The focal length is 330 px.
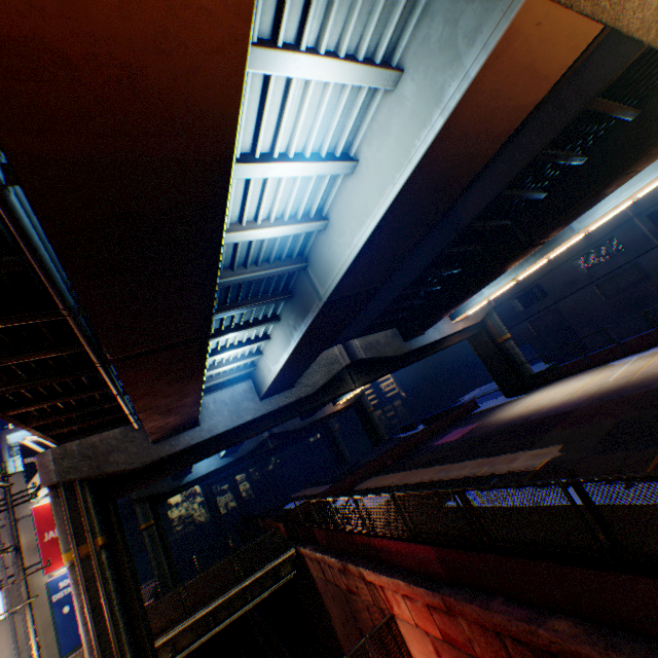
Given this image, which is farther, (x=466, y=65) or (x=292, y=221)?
(x=292, y=221)

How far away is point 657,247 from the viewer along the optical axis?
26.8m

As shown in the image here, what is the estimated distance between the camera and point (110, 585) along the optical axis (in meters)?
13.3

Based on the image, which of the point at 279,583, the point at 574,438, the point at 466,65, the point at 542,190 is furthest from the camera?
the point at 279,583

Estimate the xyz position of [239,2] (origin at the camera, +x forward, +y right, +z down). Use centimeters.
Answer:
(272, -74, -270)

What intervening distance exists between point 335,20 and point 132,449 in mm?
17027

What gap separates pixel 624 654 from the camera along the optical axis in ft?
14.3

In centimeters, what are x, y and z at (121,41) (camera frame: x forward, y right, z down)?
(260, -164, -227)

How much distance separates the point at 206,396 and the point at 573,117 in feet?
60.7

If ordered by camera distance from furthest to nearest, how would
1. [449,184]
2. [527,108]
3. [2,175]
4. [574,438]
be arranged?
[574,438] > [449,184] > [527,108] > [2,175]

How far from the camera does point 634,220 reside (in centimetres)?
2756

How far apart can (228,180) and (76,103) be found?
1674mm

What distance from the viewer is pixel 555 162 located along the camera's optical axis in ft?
41.0

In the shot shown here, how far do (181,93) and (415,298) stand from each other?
19256 mm

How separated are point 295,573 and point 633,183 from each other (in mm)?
28014

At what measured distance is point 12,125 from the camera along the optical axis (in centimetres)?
275

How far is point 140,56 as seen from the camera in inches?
107

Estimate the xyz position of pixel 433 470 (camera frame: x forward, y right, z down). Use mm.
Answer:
(18375, 5828, 7896)

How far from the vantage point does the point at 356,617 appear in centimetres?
1332

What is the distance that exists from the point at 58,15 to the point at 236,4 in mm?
1308

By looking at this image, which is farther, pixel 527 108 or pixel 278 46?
pixel 527 108

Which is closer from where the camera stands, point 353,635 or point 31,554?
point 353,635

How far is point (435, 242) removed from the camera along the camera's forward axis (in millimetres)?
15133
